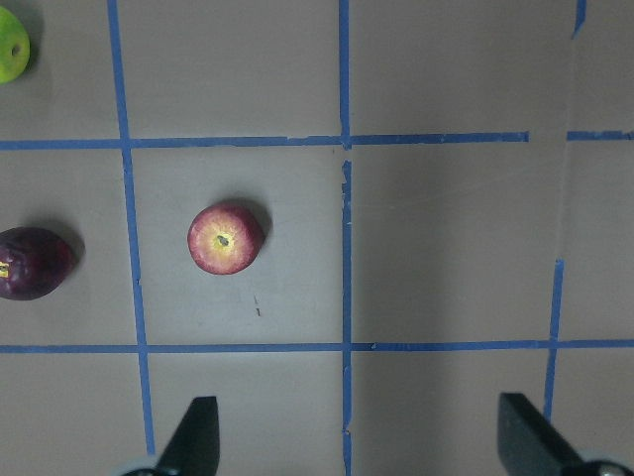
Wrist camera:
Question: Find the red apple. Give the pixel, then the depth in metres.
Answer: (226, 239), 0.45 m

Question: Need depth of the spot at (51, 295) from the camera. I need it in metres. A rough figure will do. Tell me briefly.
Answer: Roughly 0.51 m.

